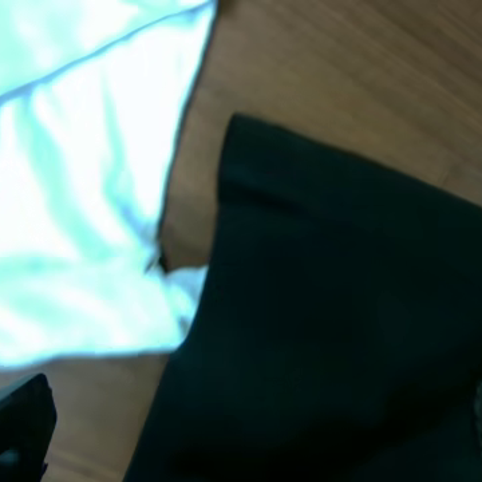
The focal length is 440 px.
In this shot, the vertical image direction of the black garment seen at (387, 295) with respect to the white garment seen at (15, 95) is down.
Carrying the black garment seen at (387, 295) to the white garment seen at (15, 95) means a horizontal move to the left in the frame.
